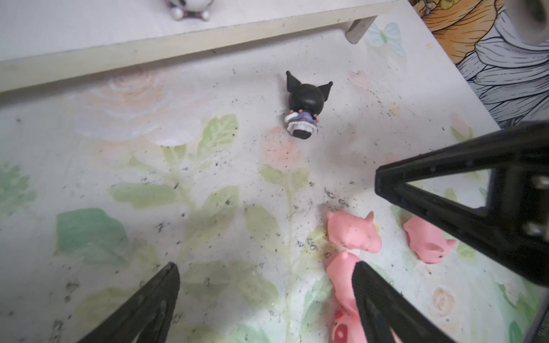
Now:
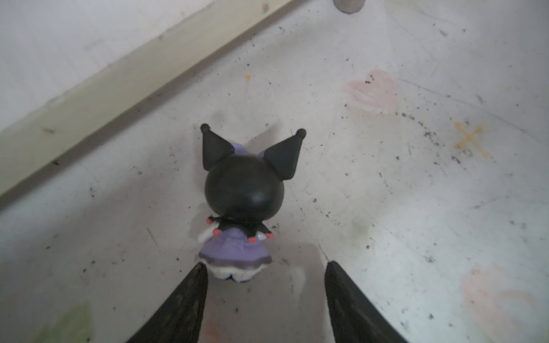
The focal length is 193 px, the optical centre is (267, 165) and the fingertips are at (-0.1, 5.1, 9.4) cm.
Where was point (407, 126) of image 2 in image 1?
[371, 96]
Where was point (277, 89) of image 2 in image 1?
[318, 61]
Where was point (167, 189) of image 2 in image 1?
[270, 83]
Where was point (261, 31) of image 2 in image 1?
[313, 34]
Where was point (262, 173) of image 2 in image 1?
[318, 92]
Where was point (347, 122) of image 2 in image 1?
[348, 85]
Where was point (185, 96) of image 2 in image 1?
[277, 48]
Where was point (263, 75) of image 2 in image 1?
[313, 53]
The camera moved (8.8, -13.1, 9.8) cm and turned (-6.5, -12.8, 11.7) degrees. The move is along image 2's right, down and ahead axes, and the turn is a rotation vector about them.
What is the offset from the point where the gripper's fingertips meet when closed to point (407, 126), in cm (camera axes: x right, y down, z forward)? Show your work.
Same point in image 1: (371, 96)
Lens distortion: small
Corrected for the turn = (371, 96) rotated by (6.5, 12.8, -11.7) degrees = (420, 26)
Shift in y = 26 - 126 = -100 px
Pixels from centre = 26 - 165 = -139 px
Depth = (focal length × move down - pixels from centre × move ahead) / shift = (193 × (-13.1) - (-139) × 9.8) / (-100) = (-2528.3 - (-1362.2)) / (-100) = -1166.1 / (-100) = 11.7 cm
Right of the camera ≈ 8.5 cm
Down from the camera ≈ -2.2 cm
From the fingertips = (right, down, depth) - fingertips = (8.5, -2.2, 11.7) - (-0.1, 5.1, 9.4) = (8.6, -7.3, 2.3) cm
Between the fingers? no
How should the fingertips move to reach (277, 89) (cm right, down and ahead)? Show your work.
Same point in image 1: (318, 61)
Lens distortion: small, but non-square pixels can throw off triangulation
Depth ≈ 13.1 cm
Right of the camera ≈ 0.6 cm
Down from the camera ≈ -4.8 cm
From the fingertips = (right, down, depth) - fingertips = (0.6, -4.8, 13.1) - (-0.1, 5.1, 9.4) = (0.7, -9.9, 3.7) cm
Between the fingers? no
